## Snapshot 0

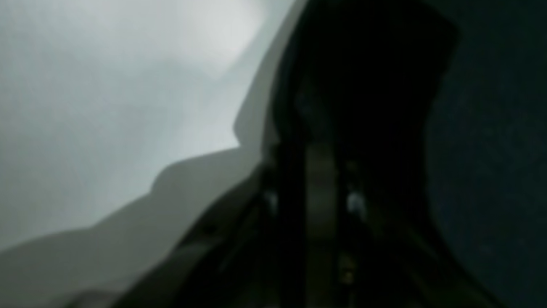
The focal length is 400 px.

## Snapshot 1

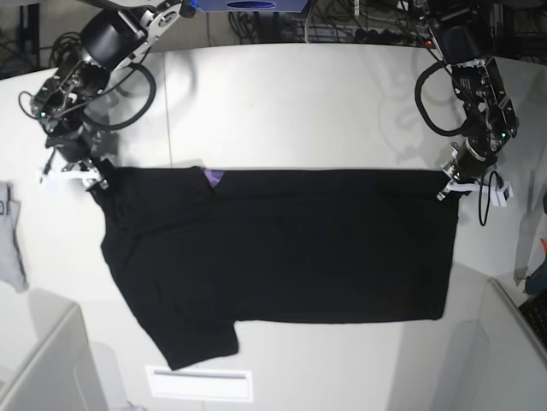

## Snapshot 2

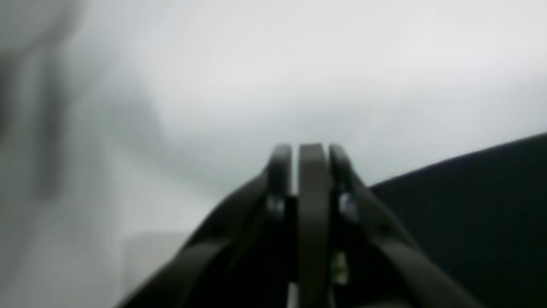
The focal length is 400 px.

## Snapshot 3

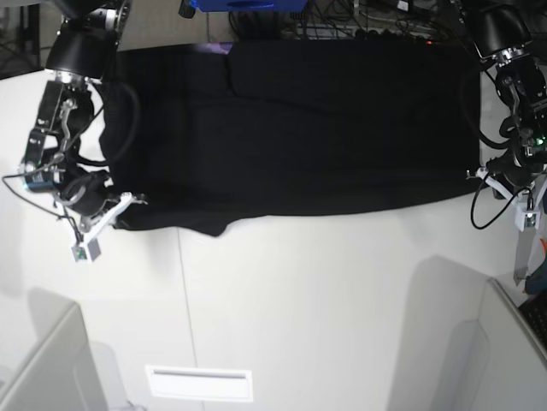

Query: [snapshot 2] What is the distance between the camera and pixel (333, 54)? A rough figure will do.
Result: 21 cm
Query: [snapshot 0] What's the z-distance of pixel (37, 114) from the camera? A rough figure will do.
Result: 10 cm
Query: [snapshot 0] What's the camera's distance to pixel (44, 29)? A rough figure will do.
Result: 10 cm
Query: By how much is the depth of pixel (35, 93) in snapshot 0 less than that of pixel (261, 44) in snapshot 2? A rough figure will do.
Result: 12 cm
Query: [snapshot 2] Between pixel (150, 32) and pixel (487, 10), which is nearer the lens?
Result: Pixel (487, 10)
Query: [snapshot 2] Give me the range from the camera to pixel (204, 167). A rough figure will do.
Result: 22 cm
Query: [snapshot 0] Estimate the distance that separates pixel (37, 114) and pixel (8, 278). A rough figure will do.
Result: 4 cm
